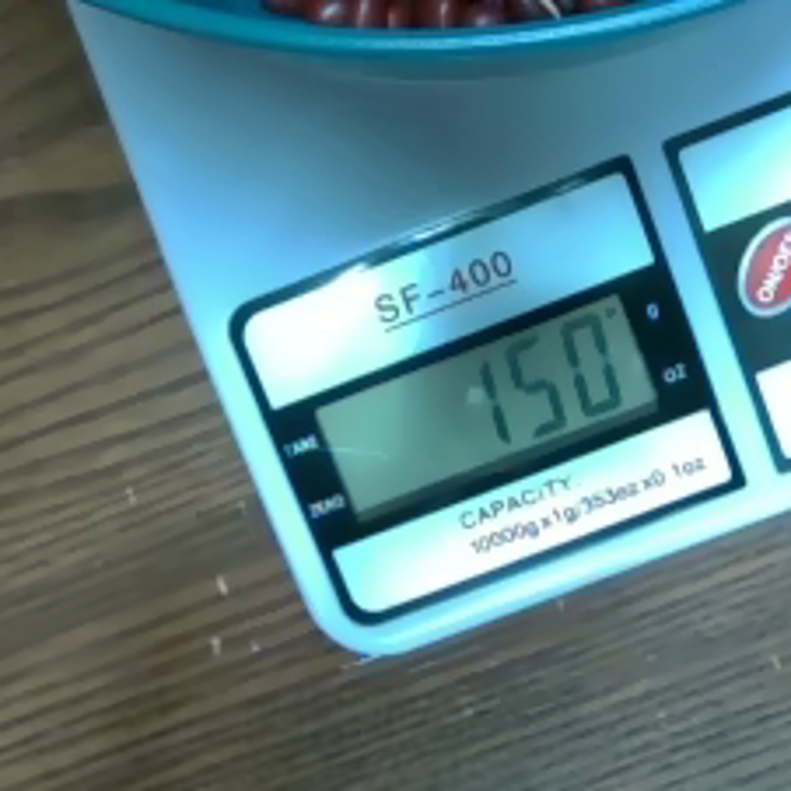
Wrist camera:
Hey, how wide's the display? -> Side to side, the width of the display is about 18mm.
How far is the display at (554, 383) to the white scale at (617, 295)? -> As the crow flies, the display at (554, 383) to the white scale at (617, 295) is 17mm.
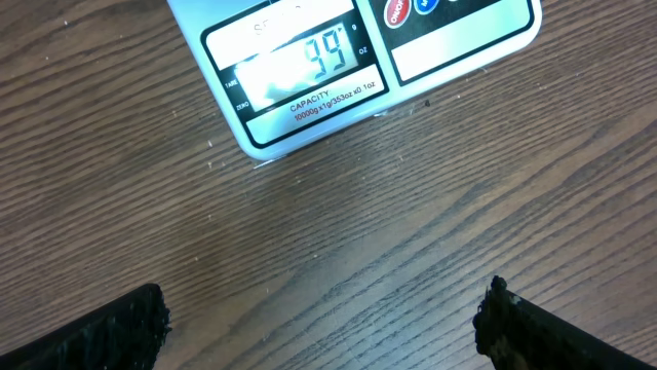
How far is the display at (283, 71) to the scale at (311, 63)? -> As the crow flies, the display at (283, 71) to the scale at (311, 63) is 13mm.
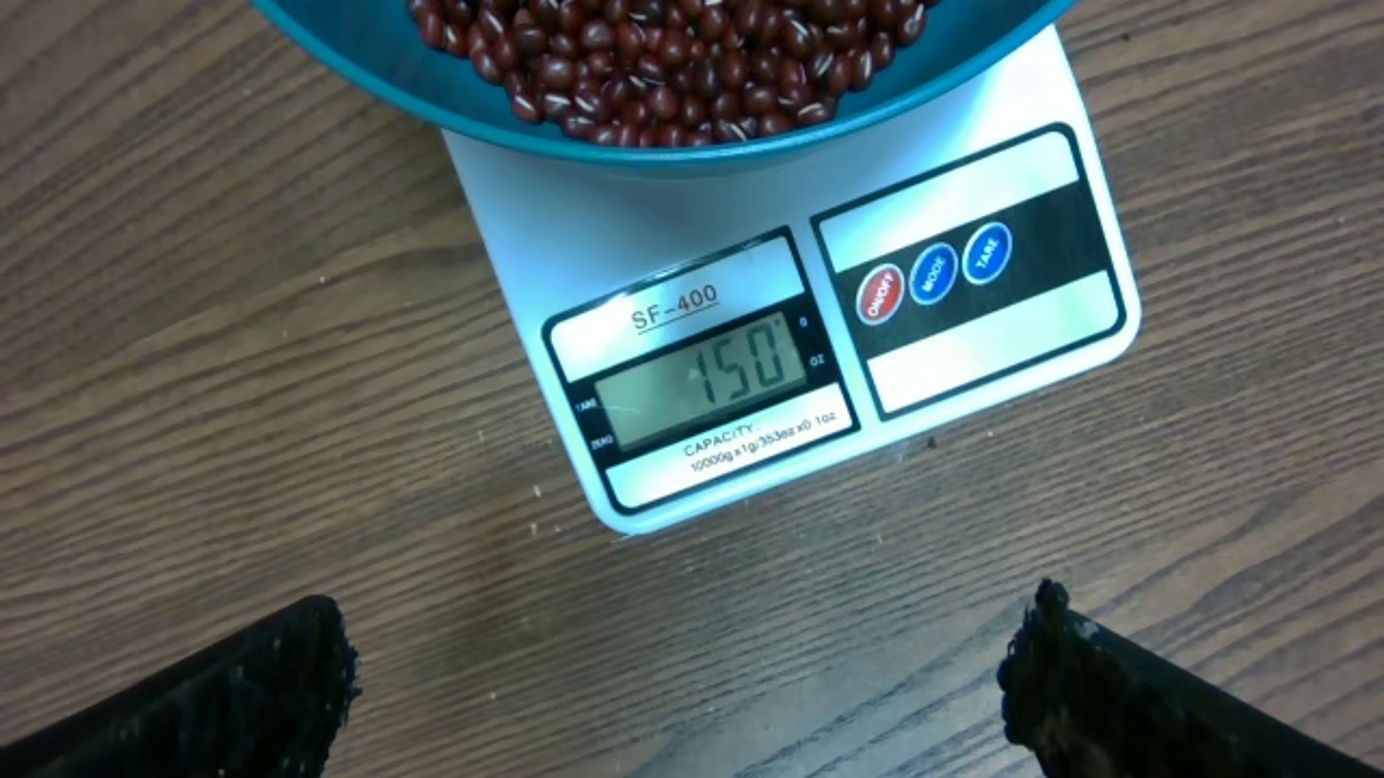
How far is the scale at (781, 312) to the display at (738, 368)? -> As the crow flies, the scale at (781, 312) to the display at (738, 368) is 18mm.
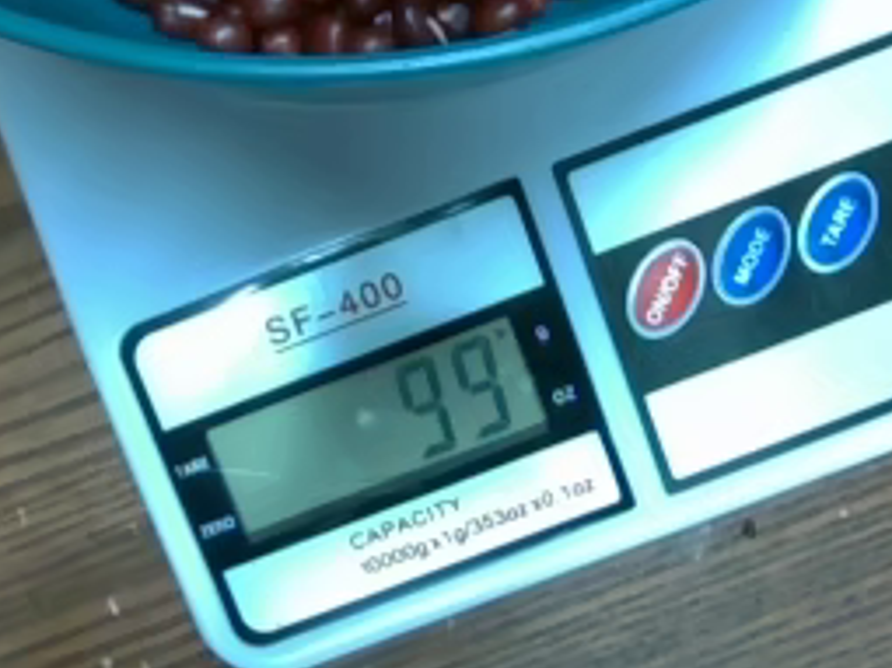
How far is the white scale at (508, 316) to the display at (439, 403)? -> As the crow flies, the white scale at (508, 316) to the display at (439, 403) is 18mm.
